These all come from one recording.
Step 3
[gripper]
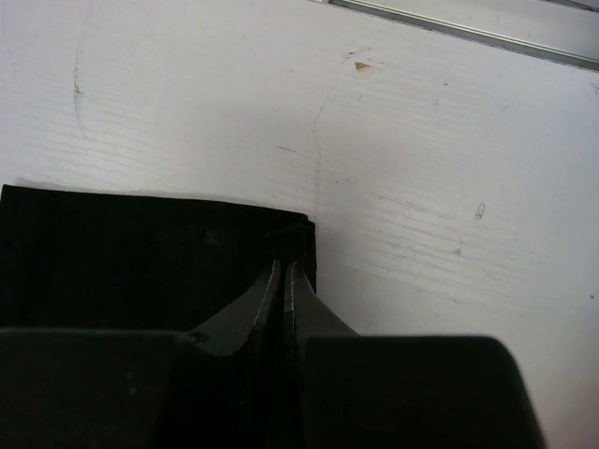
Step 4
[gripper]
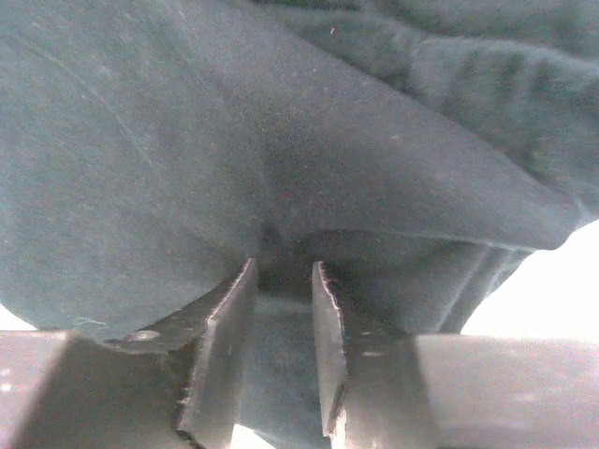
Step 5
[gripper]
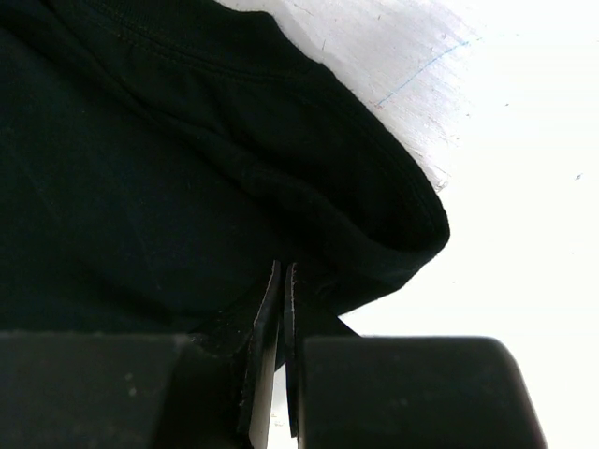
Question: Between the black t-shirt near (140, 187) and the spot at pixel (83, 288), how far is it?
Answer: 70 millimeters

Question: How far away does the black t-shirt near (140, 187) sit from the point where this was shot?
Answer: 161 millimeters

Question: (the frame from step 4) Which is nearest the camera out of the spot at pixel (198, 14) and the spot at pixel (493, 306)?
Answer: the spot at pixel (198, 14)

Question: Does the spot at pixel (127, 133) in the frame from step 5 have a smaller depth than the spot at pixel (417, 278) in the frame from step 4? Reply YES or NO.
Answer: NO

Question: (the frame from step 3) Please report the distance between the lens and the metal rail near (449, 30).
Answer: 165 millimeters

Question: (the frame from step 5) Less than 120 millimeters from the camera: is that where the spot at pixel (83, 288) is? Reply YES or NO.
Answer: NO

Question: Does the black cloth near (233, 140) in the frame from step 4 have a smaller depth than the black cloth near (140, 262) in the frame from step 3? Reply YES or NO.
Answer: YES

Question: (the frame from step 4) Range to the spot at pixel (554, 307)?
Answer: 148 millimeters

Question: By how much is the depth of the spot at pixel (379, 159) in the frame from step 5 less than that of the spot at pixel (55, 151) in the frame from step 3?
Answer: 34 millimeters

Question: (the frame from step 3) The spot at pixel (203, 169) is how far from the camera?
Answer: 169 millimeters

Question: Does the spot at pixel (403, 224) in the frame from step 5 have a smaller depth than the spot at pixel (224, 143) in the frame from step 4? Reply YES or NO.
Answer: NO

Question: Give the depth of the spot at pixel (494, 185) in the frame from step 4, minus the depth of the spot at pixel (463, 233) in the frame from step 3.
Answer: -63 millimeters

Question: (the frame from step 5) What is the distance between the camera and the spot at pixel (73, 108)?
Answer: 148 millimeters

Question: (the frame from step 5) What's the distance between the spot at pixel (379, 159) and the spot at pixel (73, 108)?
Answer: 126 millimeters

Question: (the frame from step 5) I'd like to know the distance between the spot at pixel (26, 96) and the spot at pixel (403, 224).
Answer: 166 millimeters

